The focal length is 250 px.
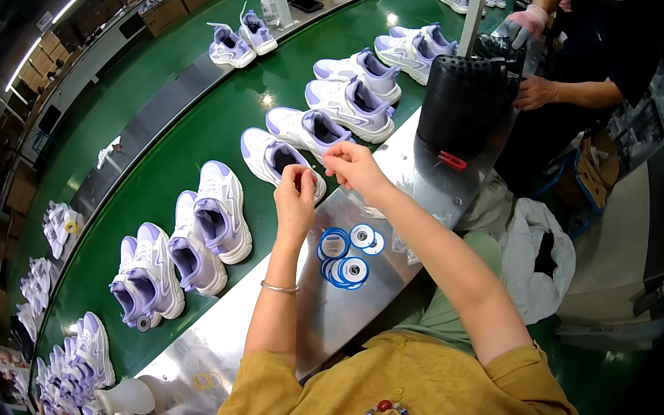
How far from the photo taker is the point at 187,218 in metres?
0.47

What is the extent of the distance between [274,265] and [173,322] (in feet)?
1.22

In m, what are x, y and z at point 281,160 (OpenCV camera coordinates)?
(-0.102, -0.096, 0.491)

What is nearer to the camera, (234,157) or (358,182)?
(358,182)

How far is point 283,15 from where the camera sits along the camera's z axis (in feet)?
2.27

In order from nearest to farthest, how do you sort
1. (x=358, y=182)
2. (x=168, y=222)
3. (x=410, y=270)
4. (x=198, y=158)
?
(x=358, y=182), (x=410, y=270), (x=168, y=222), (x=198, y=158)

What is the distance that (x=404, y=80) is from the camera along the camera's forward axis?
63.0 cm

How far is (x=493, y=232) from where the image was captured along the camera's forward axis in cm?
99.2

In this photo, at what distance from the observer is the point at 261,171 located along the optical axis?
531 mm

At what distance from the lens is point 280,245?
365mm

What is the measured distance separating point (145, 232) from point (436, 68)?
76.0 centimetres

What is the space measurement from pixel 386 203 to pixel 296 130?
0.915 ft

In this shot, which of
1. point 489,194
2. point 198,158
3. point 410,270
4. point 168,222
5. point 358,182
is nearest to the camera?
point 358,182

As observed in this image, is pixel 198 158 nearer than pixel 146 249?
No

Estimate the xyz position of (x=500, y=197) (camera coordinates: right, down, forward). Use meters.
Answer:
(0.805, -0.035, 0.977)

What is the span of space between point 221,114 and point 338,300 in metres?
0.60

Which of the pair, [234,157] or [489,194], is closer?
[234,157]

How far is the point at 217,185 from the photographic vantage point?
1.618ft

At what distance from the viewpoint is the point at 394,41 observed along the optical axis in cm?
59.7

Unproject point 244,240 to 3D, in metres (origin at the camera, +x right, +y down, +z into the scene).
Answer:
(-0.181, 0.071, 0.489)

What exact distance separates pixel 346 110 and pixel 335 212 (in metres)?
0.23

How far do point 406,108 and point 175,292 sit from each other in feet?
2.41

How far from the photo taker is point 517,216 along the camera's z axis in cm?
92.7
